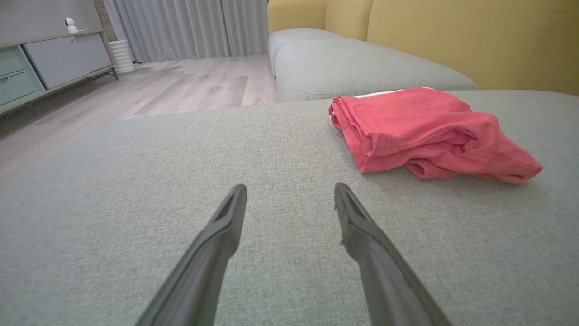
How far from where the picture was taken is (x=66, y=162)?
28.3cm

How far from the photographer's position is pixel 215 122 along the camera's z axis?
346 millimetres

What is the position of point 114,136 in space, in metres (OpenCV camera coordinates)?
(-0.275, -0.058, 0.339)

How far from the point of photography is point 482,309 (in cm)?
12.7

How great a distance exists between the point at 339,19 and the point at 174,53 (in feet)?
8.325

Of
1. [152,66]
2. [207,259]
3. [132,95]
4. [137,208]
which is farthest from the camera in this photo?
[152,66]

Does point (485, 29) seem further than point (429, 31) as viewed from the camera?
No

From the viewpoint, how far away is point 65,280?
0.149 m

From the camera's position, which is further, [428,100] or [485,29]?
[485,29]

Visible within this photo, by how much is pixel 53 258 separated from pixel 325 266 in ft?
0.688

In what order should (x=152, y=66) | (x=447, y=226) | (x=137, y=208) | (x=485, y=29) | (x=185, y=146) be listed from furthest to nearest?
(x=152, y=66)
(x=485, y=29)
(x=185, y=146)
(x=137, y=208)
(x=447, y=226)

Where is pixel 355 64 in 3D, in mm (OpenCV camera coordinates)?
(208, -345, 695)

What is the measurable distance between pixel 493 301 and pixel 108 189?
1.093 ft

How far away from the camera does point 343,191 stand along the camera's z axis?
0.329 ft

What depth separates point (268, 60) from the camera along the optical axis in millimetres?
2875

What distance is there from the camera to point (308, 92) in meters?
0.614

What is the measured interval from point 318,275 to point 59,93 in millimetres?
3113

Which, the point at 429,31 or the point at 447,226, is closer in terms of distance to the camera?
the point at 447,226

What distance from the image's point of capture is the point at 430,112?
0.702 feet

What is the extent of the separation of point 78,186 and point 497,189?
41.9 centimetres

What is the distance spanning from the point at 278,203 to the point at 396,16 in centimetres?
134.6

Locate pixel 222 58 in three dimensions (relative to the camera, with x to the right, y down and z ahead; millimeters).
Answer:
(-973, -1660, 3150)

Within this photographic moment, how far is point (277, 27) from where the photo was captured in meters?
2.428
